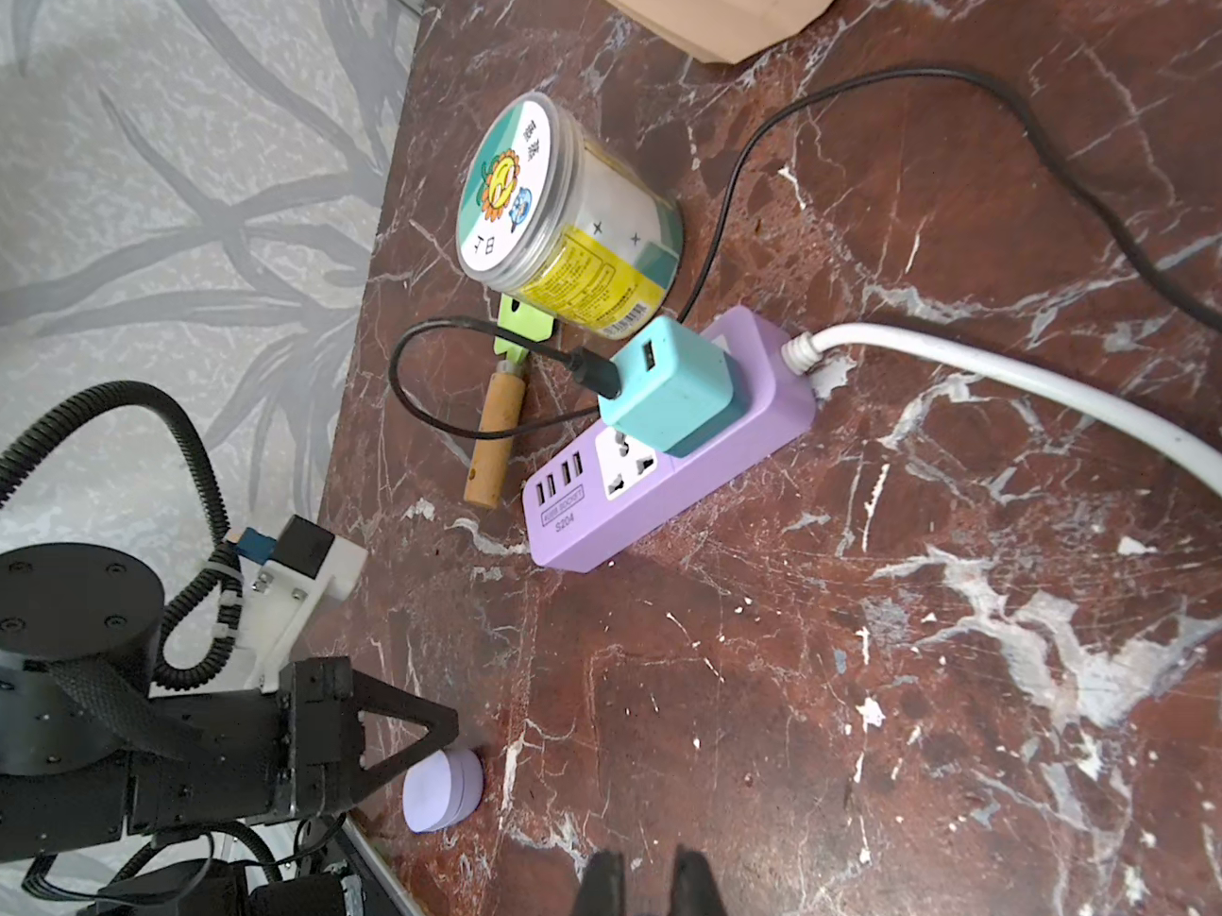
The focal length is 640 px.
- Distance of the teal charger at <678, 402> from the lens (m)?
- about 0.235 m
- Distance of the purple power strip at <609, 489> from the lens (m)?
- about 0.303 m
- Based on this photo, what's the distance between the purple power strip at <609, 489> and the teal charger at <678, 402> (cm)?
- about 7.9 cm
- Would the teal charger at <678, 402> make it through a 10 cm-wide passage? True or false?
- true
